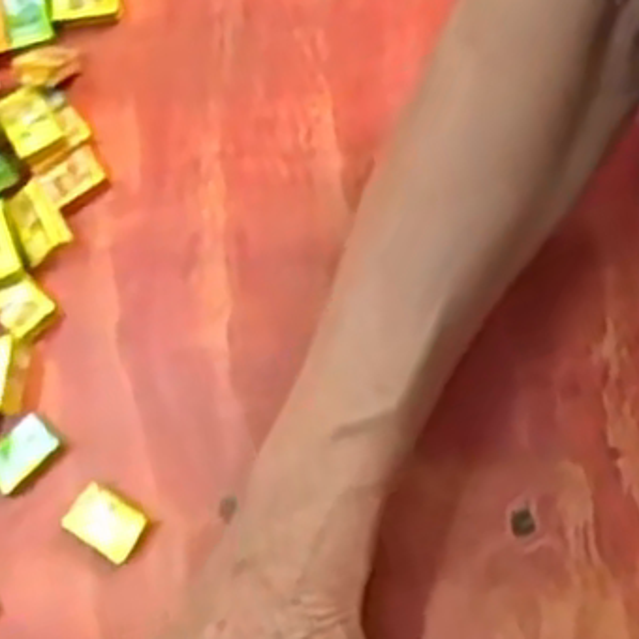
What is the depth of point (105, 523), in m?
0.398
